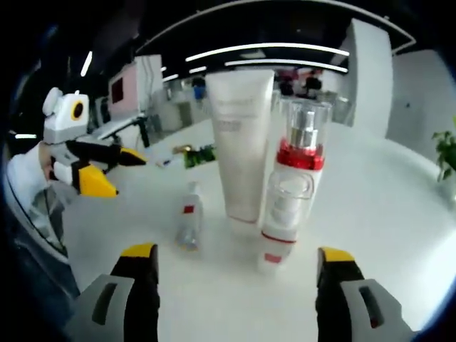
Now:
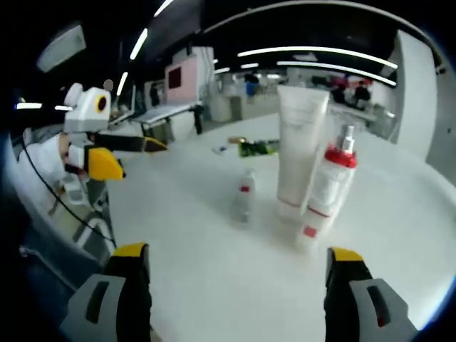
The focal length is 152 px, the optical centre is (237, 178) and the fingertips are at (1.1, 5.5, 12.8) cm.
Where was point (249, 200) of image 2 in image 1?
[195, 222]
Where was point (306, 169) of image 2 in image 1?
[255, 178]
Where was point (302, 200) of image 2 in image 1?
[257, 215]
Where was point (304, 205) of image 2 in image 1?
[260, 222]
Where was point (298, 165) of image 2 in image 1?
[242, 175]
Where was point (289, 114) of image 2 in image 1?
[223, 109]
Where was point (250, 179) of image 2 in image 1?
[193, 196]
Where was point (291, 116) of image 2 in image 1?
[226, 112]
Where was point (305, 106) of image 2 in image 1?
[242, 96]
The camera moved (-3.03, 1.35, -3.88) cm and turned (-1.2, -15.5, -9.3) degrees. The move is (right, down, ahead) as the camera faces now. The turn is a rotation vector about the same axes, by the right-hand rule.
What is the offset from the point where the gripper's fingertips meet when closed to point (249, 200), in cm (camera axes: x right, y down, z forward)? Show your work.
Same point in image 1: (195, 222)
Lens distortion: too large to triangulate
Estimated depth ≈ 23.1 cm
Right of the camera = (x − centre x) × depth ÷ focal length = (249 − 237) × 23.1 ÷ 152 = 1.8 cm
Down from the camera = (y − centre y) × depth ÷ focal length = (200 − 178) × 23.1 ÷ 152 = 3.3 cm
From the fingertips = (right, down, depth) − fingertips = (1.8, 3.3, 23.1) − (1.1, 5.5, 12.8) = (0.7, -2.2, 10.3) cm
Is that point where the fingertips would close? no
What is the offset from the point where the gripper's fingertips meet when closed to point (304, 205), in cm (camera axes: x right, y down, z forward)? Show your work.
Same point in image 1: (260, 222)
Lens distortion: too large to triangulate
Estimated depth ≈ 20.3 cm
Right of the camera ≈ 9.8 cm
Down from the camera ≈ 4.0 cm
From the fingertips = (right, down, depth) − fingertips = (9.8, 4.0, 20.3) − (1.1, 5.5, 12.8) = (8.7, -1.5, 7.5) cm
Is that point where the fingertips would close? no
